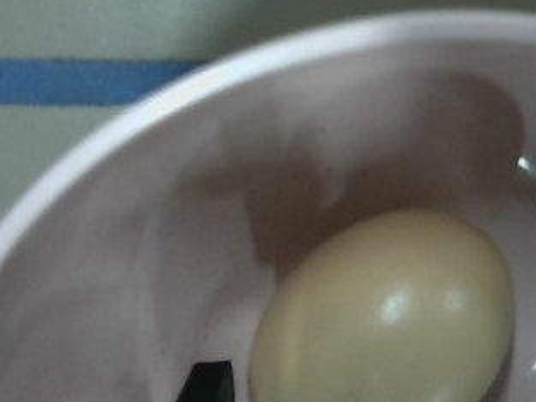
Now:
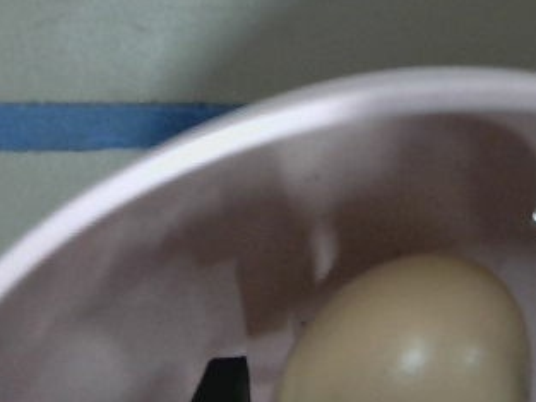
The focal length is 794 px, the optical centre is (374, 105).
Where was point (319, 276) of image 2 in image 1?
[325, 224]
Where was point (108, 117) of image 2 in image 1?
[128, 72]
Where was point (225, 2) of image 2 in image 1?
out of view
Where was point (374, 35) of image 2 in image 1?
out of view
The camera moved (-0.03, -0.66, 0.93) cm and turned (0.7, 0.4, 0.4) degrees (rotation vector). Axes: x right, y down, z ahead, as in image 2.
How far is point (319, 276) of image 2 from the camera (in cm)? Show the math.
Match in image 1: (325, 224)
Lens distortion: small
With the camera's turn undone = (325, 224) rotated by (-0.7, -0.4, -0.4) degrees = (320, 234)
Parallax in y = 234 - 276 = -42 px
Pixels from centre = 234 - 105 = 129 px
Depth = (focal length × move down - pixels from centre × move ahead) / parallax = (794 × (-0.66) - 129 × 0.93) / (-42) = (-524.04 - 119.97) / (-42) = -644.01 / (-42) = 15.3 cm
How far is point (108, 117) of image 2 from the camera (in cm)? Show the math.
Match in image 1: (128, 72)
Lens distortion: small
With the camera's turn undone = (128, 72) rotated by (-0.7, -0.4, -0.4) degrees = (122, 83)
Parallax in y = 83 - 117 = -34 px
Pixels from centre = 83 - 105 = -22 px
Depth = (focal length × move down - pixels from centre × move ahead) / parallax = (794 × (-0.66) - (-22) × 0.93) / (-34) = (-524.04 - (-20.46)) / (-34) = -503.58 / (-34) = 14.8 cm
